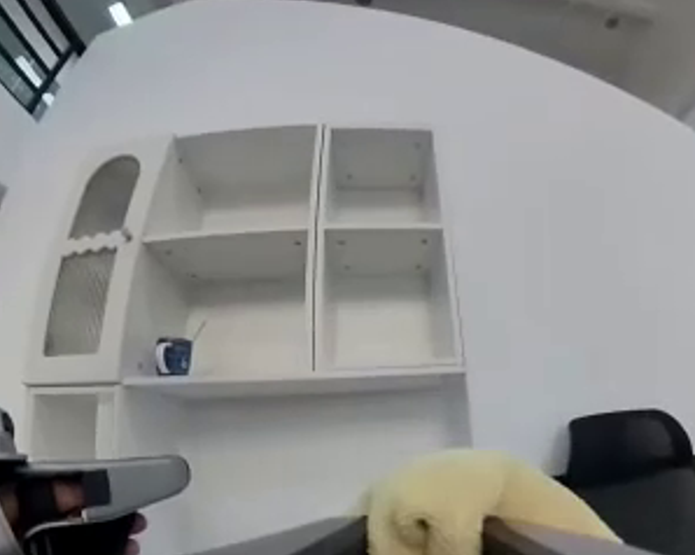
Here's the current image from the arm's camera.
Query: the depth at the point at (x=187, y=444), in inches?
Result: about 33 in
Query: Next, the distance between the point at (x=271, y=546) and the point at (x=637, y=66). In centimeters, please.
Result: about 548 cm
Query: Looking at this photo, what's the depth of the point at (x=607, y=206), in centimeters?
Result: about 99 cm
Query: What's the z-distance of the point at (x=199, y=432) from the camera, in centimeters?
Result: about 86 cm
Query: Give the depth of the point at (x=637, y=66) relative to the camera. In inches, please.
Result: about 128 in
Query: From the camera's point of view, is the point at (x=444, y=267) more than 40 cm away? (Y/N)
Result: Y
